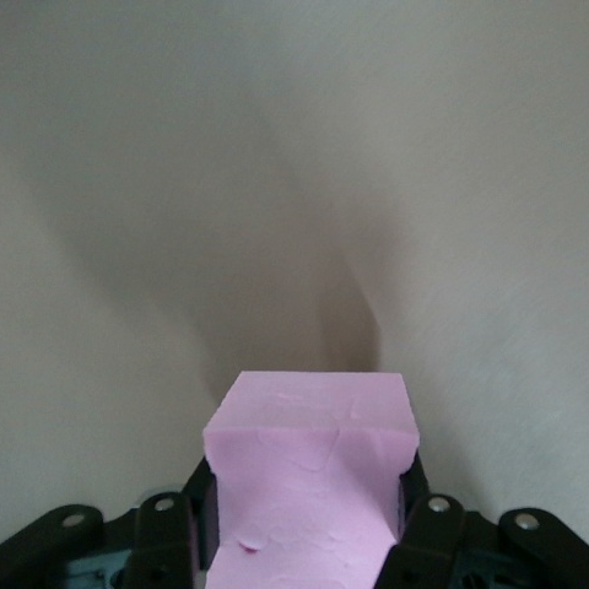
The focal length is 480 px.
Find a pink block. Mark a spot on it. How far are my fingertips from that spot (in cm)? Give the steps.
Where the fingertips would meet: pixel (313, 479), depth ~ 16.4 cm
Pink block: pixel (311, 448), depth ~ 12.8 cm
Ahead = object depth - fingertip depth = 12.8 - 16.4 = -3.6 cm
Right of the fingertips ~ 0.2 cm
Down from the fingertips ~ -2.2 cm
Distance = sqrt(ahead**2 + right**2 + down**2) = sqrt((-3.6)**2 + 0.2**2 + (-2.2)**2) = 4.2 cm
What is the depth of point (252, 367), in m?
0.212
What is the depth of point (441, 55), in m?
0.174
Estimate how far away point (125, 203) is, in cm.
19.6
